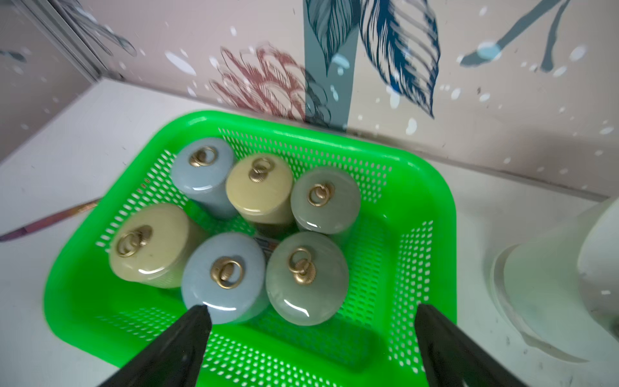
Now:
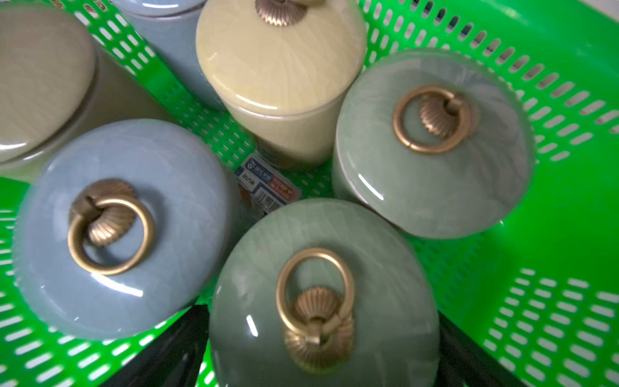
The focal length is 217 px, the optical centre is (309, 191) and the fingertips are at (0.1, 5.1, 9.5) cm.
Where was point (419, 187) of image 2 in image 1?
[324, 217]
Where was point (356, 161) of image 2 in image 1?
[302, 217]
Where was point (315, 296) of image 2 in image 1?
[300, 261]
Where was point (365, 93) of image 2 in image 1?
[297, 190]
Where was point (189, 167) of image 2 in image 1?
[244, 243]
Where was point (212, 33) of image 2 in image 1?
[233, 190]
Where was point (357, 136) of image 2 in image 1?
[300, 207]
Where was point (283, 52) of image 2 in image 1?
[262, 189]
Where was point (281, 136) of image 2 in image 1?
[270, 219]
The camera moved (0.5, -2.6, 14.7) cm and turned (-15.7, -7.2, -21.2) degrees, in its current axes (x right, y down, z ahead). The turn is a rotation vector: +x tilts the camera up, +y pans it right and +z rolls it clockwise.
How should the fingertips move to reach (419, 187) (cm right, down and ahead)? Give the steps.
In image 1: (324, 217)
Lens distortion: small
Corrected for the turn = (324, 217) rotated by (15.7, 7.2, 21.2) degrees = (352, 167)
Shift in x = 352 − 419 = -67 px
Pixels from centre = 352 − 309 = 43 px
Depth = (focal length × move right − pixels from centre × move ahead) ÷ shift = (217 × 0.5 − 43 × 14.7) ÷ (-67) = (108.5 − 632.1) ÷ (-67) = -523.6 ÷ (-67) = 7.8 cm
Right of the camera = (x − centre x) × depth ÷ focal length = (419 − 309) × 7.8 ÷ 217 = 4.0 cm
Down from the camera = (y − centre y) × depth ÷ focal length = (187 − 191) × 7.8 ÷ 217 = -0.1 cm
Offset = (right, down, depth) − fingertips = (4.0, -0.1, 7.8) − (0.1, 5.1, 9.5) = (3.9, -5.2, -1.7) cm
Is that point where the fingertips would close? no
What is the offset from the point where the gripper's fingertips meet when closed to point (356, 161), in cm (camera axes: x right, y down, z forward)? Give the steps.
In image 1: (302, 217)
Lens distortion: small
Corrected for the turn = (302, 217) rotated by (15.7, 7.2, 21.2) degrees = (331, 159)
Shift in x = 331 − 356 = -25 px
Pixels from centre = 331 − 309 = 22 px
Depth = (focal length × move right − pixels from centre × move ahead) ÷ shift = (217 × 0.5 − 22 × 14.7) ÷ (-25) = (108.5 − 323.4) ÷ (-25) = -214.9 ÷ (-25) = 8.6 cm
Right of the camera = (x − centre x) × depth ÷ focal length = (356 − 309) × 8.6 ÷ 217 = 1.9 cm
Down from the camera = (y − centre y) × depth ÷ focal length = (161 − 191) × 8.6 ÷ 217 = -1.2 cm
Offset = (right, down, depth) − fingertips = (1.9, -1.2, 8.6) − (0.1, 5.1, 9.5) = (1.8, -6.3, -0.9) cm
Is that point where the fingertips would close? no
